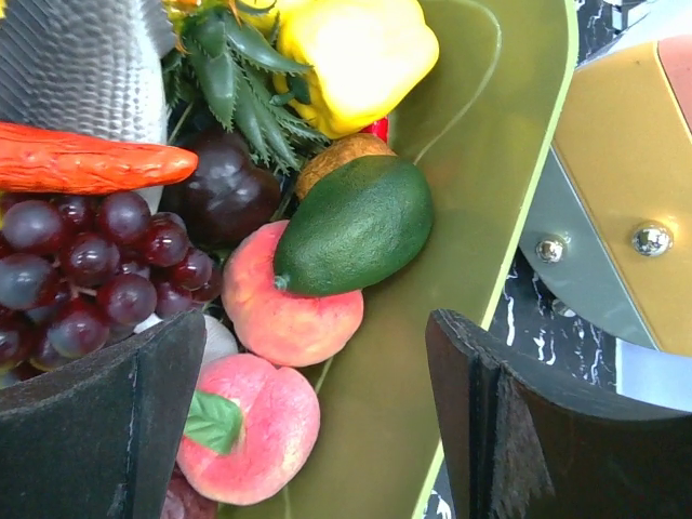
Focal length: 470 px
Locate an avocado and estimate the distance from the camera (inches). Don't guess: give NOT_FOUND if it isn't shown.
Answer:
(357, 222), 8.2 inches
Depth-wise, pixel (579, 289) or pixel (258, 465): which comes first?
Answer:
pixel (258, 465)
